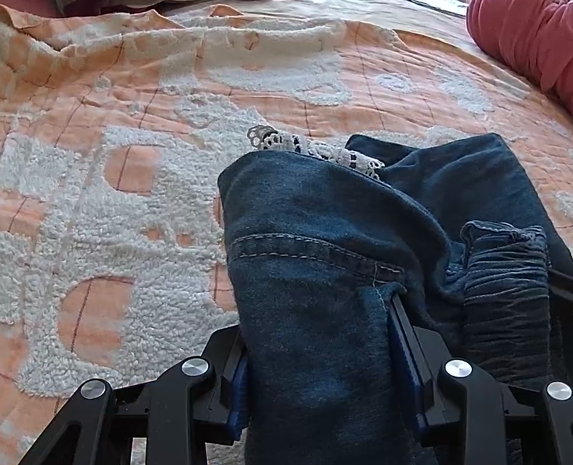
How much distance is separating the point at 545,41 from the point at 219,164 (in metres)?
0.736

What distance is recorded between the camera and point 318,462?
3.29 inches

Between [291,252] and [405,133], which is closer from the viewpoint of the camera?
[291,252]

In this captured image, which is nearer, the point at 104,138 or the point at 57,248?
the point at 57,248

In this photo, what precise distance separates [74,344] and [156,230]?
93 millimetres

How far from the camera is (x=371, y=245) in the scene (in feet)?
0.373

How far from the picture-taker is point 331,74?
0.415 m

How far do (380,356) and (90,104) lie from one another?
34.8cm

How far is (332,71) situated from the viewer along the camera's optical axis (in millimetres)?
418

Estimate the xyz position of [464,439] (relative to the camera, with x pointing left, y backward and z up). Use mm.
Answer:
(-33, -53, -41)

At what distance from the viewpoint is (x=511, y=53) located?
0.613m

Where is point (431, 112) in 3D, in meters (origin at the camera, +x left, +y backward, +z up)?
(-0.180, -0.394, 0.152)

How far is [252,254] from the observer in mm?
103

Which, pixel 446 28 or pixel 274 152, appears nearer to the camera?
pixel 274 152

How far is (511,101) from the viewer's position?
0.492 m

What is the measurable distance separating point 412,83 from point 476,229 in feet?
1.297

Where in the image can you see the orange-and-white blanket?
[45,160]

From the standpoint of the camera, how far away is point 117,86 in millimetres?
327
